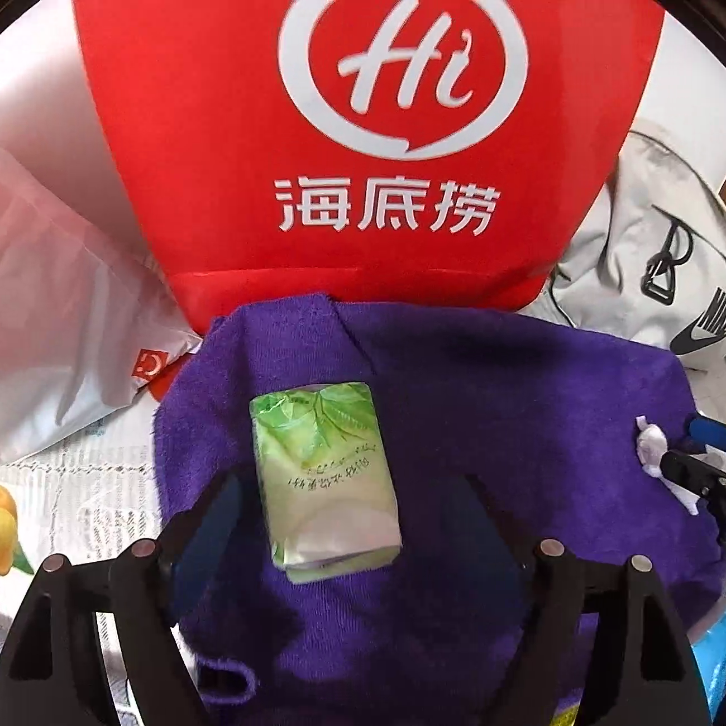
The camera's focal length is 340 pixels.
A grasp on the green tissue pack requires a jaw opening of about 5.3 centimetres.
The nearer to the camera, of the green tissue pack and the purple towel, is the green tissue pack.
